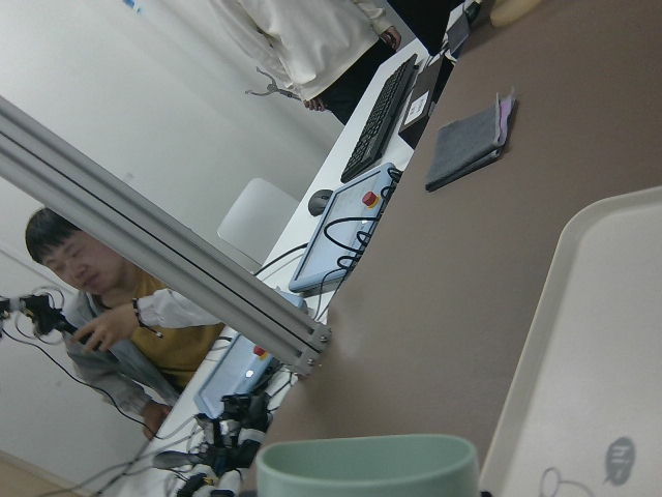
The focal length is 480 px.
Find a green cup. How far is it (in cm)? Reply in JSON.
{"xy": [394, 465], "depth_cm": 18.4}
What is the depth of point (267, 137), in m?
2.81
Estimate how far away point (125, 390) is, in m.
1.57
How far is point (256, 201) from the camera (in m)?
2.03
